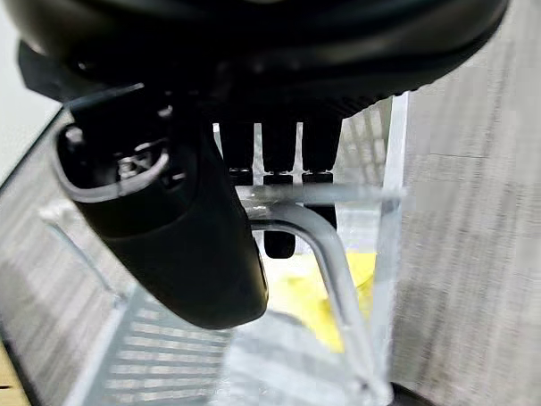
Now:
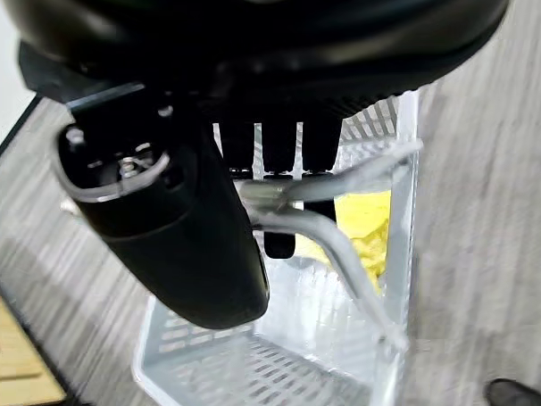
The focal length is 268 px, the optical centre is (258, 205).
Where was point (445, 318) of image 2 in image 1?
hidden
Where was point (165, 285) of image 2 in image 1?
on the gripper
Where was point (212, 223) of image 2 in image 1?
on the gripper
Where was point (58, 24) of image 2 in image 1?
on the gripper
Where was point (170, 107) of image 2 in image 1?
on the gripper
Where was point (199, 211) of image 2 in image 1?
on the gripper
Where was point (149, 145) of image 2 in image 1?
on the gripper
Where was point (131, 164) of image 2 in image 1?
on the gripper
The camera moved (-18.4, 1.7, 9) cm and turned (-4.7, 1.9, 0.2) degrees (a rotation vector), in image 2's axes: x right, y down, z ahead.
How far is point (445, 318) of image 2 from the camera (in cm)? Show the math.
In image 1: hidden, so can't triangulate
Estimated depth: about 52.9 cm
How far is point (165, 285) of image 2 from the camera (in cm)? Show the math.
In image 1: it moves with the camera, so can't triangulate
Estimated depth: about 7.4 cm
